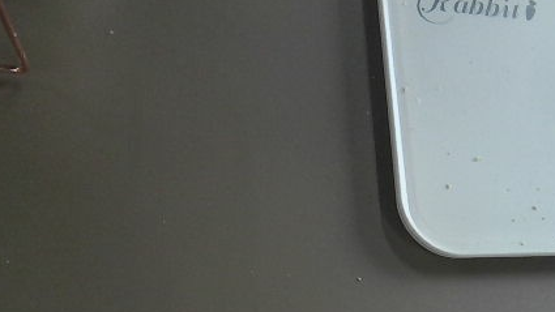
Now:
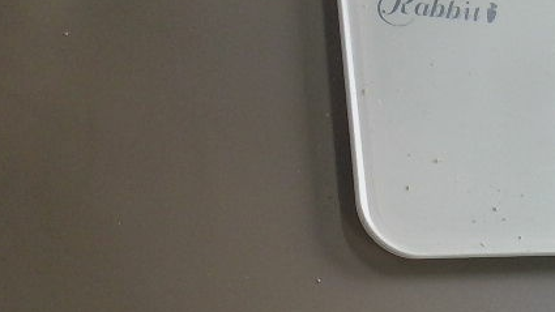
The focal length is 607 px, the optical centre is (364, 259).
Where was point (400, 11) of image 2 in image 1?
[439, 8]
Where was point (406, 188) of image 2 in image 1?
[446, 187]
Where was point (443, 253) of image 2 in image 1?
[483, 253]
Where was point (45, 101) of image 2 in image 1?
[92, 99]
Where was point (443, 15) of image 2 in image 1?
[482, 12]
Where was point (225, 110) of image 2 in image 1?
[267, 108]
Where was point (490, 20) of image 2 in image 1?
[529, 17]
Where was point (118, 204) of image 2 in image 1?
[163, 202]
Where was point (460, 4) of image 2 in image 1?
[499, 1]
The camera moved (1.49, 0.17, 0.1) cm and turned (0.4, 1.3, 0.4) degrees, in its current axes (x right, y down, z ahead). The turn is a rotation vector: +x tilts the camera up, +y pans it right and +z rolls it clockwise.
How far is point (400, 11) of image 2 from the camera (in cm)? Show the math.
Match in image 1: (439, 8)
Lens distortion: small
Without the rotation = (439, 8) rotated by (-0.4, -1.3, -0.4) degrees = (423, 13)
Shift in x = 423 − 400 = 23 px
Pixels from centre = 423 − 364 = 59 px
Depth = (focal length × move right − pixels from centre × move ahead) / shift = (607 × 1.49 − 59 × 0.1) / 23 = (904.43 − 5.9) / 23 = 898.53 / 23 = 39.1 cm
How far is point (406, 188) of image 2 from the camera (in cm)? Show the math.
Match in image 1: (446, 187)
Lens distortion: small
Without the rotation = (446, 187) rotated by (-0.4, -1.3, -0.4) degrees = (431, 191)
Shift in x = 431 − 406 = 25 px
Pixels from centre = 431 − 364 = 67 px
Depth = (focal length × move right − pixels from centre × move ahead) / shift = (607 × 1.49 − 67 × 0.1) / 25 = (904.43 − 6.7) / 25 = 897.73 / 25 = 35.9 cm
